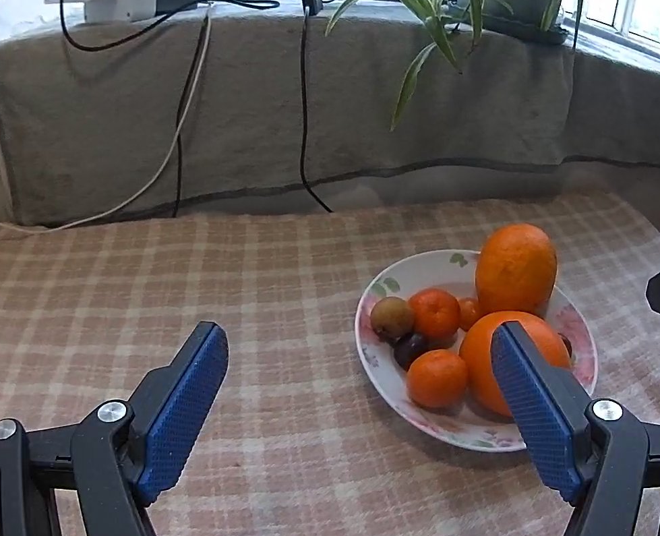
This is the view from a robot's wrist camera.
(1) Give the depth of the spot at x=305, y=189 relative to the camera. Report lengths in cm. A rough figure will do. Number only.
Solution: 43
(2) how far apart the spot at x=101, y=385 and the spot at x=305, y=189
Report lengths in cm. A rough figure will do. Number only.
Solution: 28
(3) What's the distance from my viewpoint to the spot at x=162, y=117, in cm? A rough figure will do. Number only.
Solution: 35
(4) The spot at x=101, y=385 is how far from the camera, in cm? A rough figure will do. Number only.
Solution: 26
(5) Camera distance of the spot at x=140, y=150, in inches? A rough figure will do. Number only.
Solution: 15
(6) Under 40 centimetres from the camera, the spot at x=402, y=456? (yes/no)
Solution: Yes
